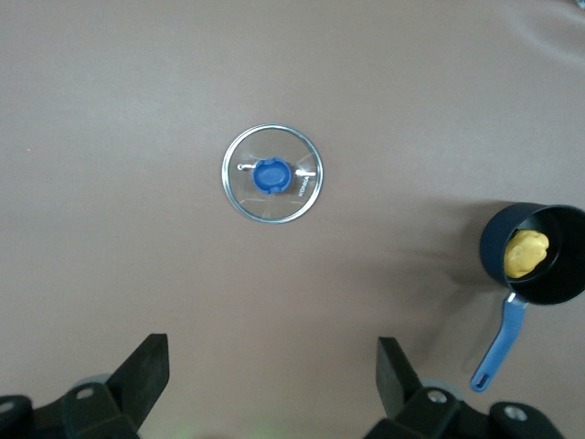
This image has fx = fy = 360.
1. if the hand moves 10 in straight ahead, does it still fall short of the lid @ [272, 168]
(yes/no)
Yes.
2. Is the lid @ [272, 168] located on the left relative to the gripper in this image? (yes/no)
Yes.
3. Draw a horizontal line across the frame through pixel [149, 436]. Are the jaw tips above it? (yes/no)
Yes.
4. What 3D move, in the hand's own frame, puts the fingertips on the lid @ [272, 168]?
Left by 1.0 in, up by 4.5 in, forward by 16.4 in.
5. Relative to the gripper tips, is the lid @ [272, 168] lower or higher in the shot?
Higher.
